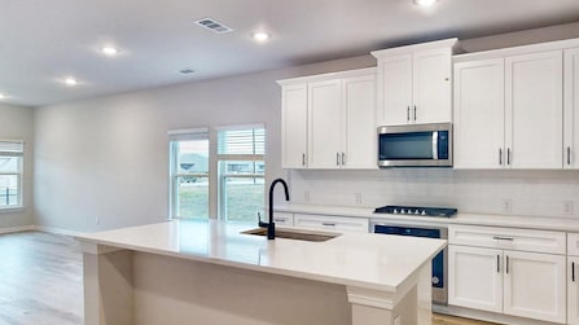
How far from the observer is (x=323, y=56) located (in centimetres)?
464

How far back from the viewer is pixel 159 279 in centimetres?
277

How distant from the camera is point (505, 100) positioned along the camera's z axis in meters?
3.46

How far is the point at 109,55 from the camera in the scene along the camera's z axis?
4658 mm

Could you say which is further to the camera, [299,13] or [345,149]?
[345,149]

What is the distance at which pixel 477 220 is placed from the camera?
3411mm

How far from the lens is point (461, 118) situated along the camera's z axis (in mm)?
3668

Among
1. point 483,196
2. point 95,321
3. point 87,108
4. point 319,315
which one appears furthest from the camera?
point 87,108

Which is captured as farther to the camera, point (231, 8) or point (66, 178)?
point (66, 178)

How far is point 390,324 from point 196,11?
289cm

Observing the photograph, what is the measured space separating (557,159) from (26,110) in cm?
978

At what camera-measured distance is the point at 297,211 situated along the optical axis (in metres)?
4.42

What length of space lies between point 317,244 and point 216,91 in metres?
4.08

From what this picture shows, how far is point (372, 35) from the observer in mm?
3874

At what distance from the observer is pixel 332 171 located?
16.0 feet

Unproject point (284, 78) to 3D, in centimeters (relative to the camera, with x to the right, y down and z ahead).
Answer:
(-6, -112, 520)

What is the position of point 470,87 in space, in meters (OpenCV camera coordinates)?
(1.72, -0.71, 3.62)

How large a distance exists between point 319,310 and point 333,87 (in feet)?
9.59

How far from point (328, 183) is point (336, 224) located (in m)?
0.86

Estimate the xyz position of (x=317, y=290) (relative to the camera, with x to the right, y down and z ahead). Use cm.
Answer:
(16, 69, 206)

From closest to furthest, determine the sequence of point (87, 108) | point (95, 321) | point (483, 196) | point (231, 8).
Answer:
1. point (95, 321)
2. point (231, 8)
3. point (483, 196)
4. point (87, 108)

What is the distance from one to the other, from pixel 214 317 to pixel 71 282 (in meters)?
3.09

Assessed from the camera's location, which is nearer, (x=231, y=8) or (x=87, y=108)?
(x=231, y=8)
